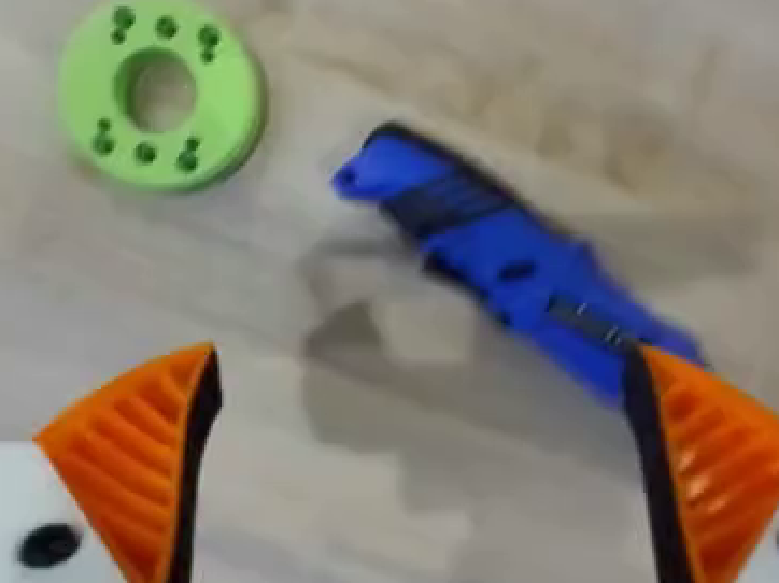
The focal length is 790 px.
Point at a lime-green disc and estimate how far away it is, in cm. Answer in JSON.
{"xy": [149, 24], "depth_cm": 34.7}
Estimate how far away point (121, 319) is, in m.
0.38
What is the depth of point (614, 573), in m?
0.40
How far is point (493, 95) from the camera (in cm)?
37.4
